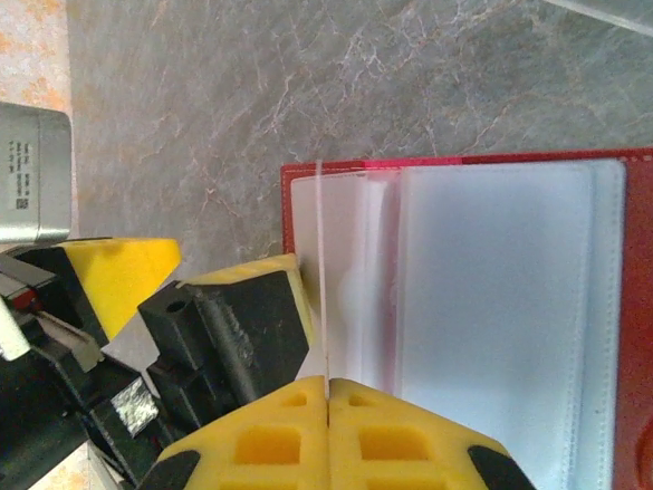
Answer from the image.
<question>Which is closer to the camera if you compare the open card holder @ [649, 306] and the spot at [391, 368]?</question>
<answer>Checking the open card holder @ [649, 306] against the spot at [391, 368], the one with less depth is the open card holder @ [649, 306].</answer>
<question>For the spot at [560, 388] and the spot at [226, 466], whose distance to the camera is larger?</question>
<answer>Checking the spot at [560, 388] against the spot at [226, 466], the farther from the camera turns out to be the spot at [560, 388].</answer>
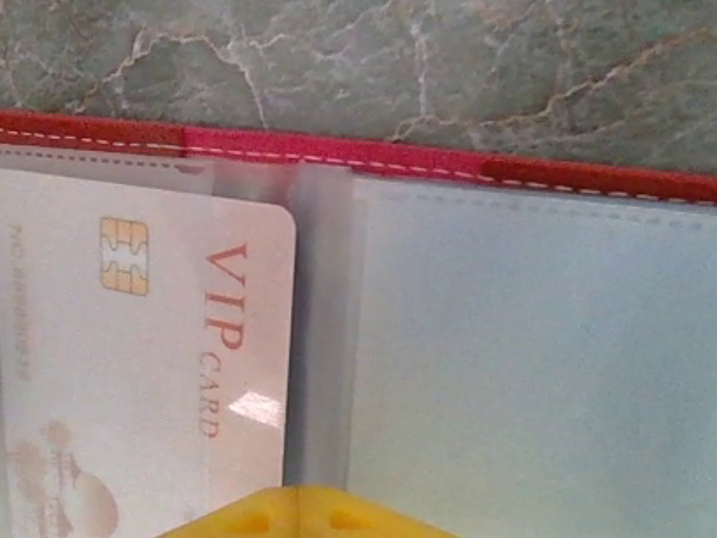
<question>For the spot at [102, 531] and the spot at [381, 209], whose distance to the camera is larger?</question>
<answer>Checking the spot at [102, 531] against the spot at [381, 209], the farther from the camera turns out to be the spot at [102, 531].</answer>
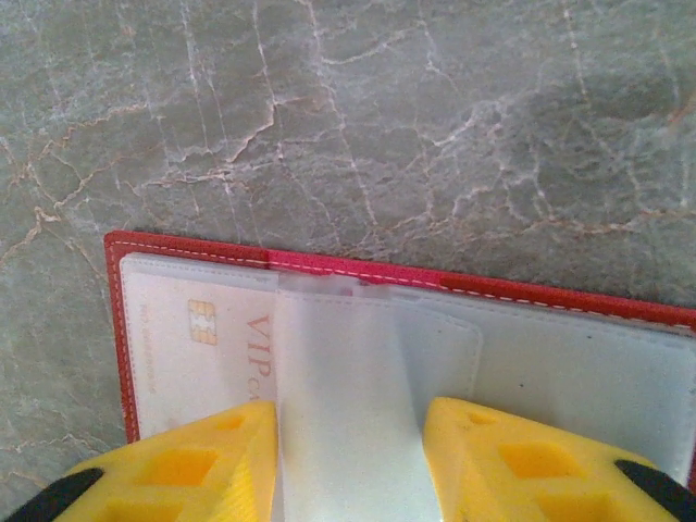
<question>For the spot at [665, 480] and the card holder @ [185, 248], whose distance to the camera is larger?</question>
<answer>Checking the spot at [665, 480] against the card holder @ [185, 248], the farther from the camera turns out to be the card holder @ [185, 248].</answer>
